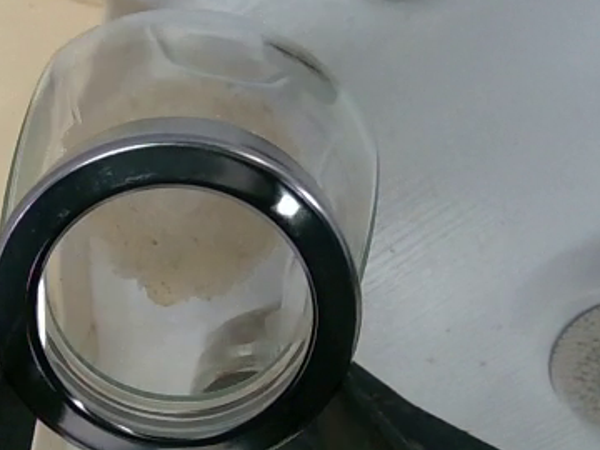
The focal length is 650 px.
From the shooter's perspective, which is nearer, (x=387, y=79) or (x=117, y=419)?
(x=117, y=419)

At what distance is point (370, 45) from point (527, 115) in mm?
76

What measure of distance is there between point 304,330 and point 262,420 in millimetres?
19

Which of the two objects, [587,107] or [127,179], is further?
[587,107]

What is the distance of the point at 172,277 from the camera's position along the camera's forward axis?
4.82 inches

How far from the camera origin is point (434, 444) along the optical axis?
9.0cm

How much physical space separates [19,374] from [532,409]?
0.955 ft

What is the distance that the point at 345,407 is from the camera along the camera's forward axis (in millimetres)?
117

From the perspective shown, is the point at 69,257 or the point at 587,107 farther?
the point at 587,107

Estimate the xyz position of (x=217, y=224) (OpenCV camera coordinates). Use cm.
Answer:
(-1.5, 0.0, 12.0)

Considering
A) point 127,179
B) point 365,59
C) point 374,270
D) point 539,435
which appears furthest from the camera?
point 539,435

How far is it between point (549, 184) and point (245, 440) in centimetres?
23.7

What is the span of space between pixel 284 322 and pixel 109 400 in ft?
0.121

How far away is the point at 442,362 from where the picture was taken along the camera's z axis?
33.4 centimetres

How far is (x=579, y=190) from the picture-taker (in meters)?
0.318

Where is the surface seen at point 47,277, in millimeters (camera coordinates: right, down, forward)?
(-45, 9, 111)

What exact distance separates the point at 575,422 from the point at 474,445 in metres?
0.285

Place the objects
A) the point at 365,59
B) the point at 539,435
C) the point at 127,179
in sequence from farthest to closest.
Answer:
the point at 539,435 > the point at 365,59 > the point at 127,179

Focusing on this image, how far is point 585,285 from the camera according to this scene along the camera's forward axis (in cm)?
32.8

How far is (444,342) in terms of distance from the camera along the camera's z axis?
33.1 centimetres

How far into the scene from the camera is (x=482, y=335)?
33.1cm

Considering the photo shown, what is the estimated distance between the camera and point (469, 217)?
319 millimetres

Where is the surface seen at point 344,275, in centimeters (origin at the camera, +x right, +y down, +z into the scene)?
(0.7, 0.9, 11.7)
